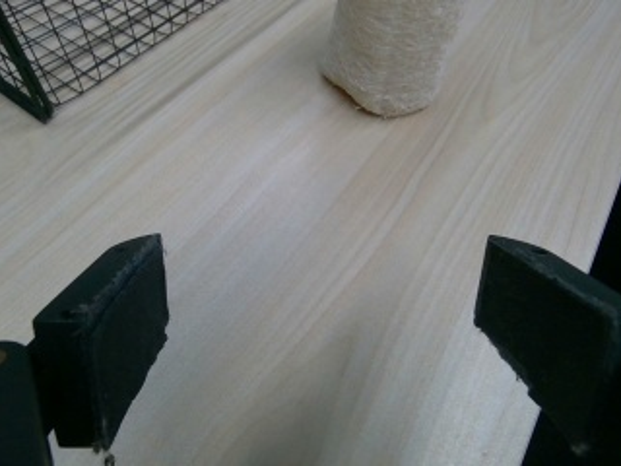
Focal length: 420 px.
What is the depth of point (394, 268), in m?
0.175
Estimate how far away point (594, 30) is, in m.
0.270
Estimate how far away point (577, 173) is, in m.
0.206
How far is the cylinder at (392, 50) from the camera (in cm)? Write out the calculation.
True size ≈ 5.5 cm
Edges: (330, 34), (443, 63)
Apparent size = sqrt((443 - 330)^2 + (63 - 34)^2) = 117 px
Distance from the camera = focal length * true size / apparent size = 420 * 5.5 / 117 = 19.7 cm
